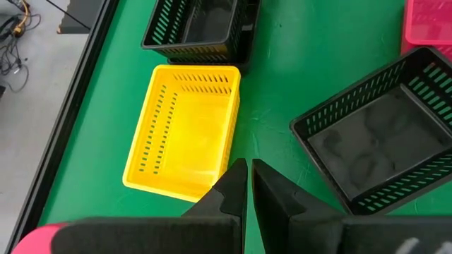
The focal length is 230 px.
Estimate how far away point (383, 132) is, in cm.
25.6
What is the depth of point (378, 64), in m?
0.28
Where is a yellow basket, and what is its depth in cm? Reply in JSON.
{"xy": [185, 134], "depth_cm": 32.0}
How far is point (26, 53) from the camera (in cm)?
191.8
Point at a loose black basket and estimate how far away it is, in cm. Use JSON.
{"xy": [382, 141], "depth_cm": 25.4}
